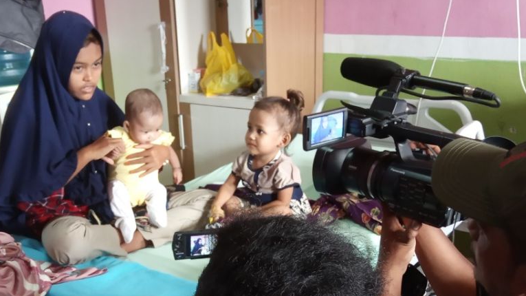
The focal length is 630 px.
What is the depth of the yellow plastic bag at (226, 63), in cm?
323.8
